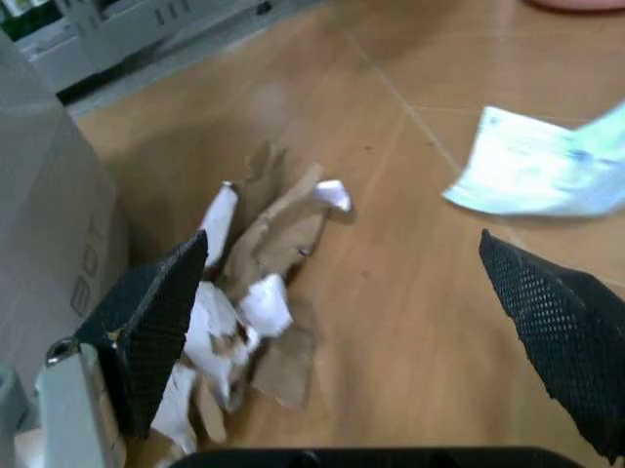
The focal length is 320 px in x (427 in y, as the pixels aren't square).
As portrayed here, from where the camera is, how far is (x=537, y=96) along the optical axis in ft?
1.07

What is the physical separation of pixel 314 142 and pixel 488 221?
0.692ft

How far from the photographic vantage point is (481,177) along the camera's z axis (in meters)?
0.28

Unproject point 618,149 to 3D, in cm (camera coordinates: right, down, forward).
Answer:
(23.2, -5.0, 23.4)

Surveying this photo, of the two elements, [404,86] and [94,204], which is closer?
[94,204]

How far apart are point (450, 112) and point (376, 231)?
0.15 m

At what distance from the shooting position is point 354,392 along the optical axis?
8.91 inches

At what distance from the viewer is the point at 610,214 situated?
238 millimetres

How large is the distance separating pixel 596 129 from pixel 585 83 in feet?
0.34

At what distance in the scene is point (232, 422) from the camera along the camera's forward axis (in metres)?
0.23

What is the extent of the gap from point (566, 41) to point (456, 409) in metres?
0.36

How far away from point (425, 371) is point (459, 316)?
42 mm

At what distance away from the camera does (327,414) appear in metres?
0.22

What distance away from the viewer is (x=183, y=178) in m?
0.42

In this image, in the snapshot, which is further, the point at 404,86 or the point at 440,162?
the point at 404,86

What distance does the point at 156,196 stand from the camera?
0.42 meters

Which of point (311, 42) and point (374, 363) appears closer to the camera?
point (374, 363)

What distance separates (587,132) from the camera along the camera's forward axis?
9.90 inches

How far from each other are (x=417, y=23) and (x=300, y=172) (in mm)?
290

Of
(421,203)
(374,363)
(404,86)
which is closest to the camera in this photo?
(374,363)

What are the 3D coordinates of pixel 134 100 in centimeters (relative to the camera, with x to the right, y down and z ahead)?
(-35.2, -20.7, 63.5)

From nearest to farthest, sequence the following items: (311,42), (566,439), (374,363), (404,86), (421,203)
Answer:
(566,439) → (374,363) → (421,203) → (404,86) → (311,42)

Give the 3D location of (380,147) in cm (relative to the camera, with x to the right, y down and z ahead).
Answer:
(8.1, -7.7, 35.9)
